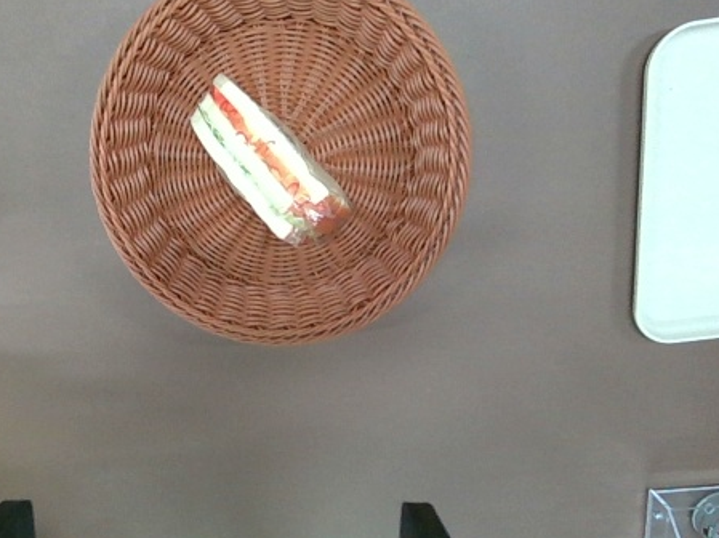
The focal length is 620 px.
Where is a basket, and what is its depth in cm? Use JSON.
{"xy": [316, 39], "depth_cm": 48.3}
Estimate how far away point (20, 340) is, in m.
0.59
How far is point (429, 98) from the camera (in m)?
0.47
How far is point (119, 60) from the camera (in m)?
0.46
